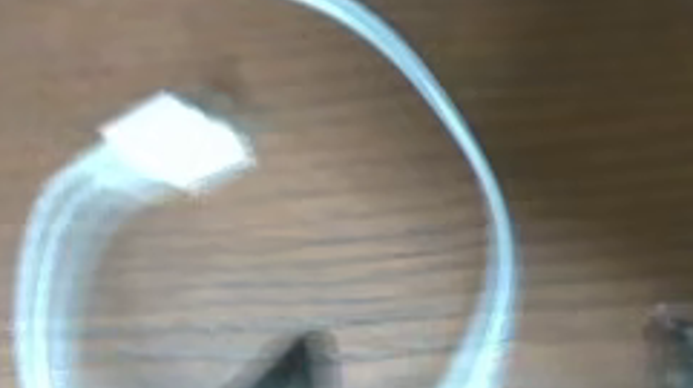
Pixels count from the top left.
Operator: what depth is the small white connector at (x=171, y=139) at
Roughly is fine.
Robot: Approx. 21cm
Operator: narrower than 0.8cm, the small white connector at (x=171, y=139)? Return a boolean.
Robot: False
